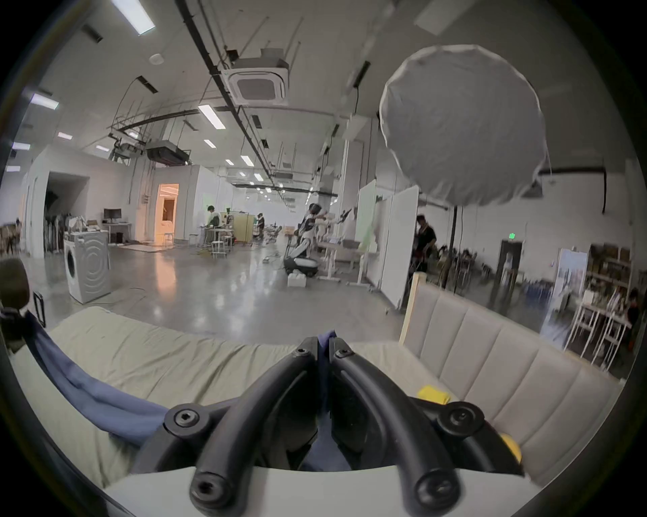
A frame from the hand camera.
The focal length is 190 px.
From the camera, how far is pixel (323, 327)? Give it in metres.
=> 1.944 m.
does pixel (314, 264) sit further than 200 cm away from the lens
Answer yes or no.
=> Yes.
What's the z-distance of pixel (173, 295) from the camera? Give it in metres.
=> 2.115 m.
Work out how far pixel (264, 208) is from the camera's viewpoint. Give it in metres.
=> 6.538 m.
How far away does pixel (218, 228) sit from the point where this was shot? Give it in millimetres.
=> 5342 mm.
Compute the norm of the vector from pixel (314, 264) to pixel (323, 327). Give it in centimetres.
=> 198.6 cm.
